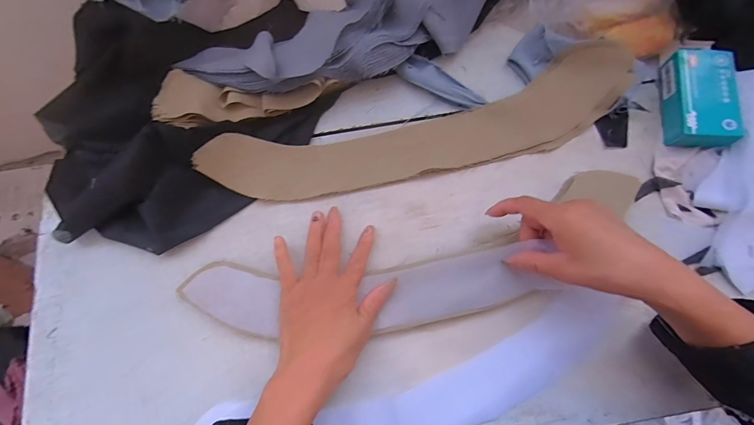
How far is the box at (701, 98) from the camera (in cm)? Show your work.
Endpoints: (701, 48), (701, 147)
True size ≈ 10.8 cm
Size in the image = 147 - 48 = 99 px
Focal length ≈ 330 px
Depth = focal length · true size / size in the image = 330 · 10.8 / 99 = 36.0 cm
